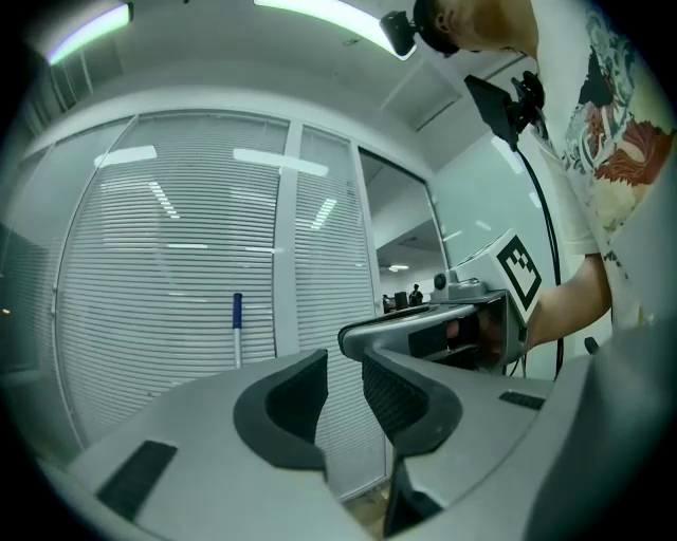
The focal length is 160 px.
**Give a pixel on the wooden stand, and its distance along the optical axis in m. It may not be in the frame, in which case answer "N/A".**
N/A

**Tell me if the spot at pixel column 468, row 200 is nearer to the camera than 2.8 m. (yes/no)**
yes

**what is distance of the blue-tipped handle to the camera
In m, please. It may not be in the frame, in which case answer "N/A".**
0.506

**Which is the more distant of the spot at pixel column 349, row 221 and the spot at pixel column 198, row 316?**
spot at pixel column 349, row 221

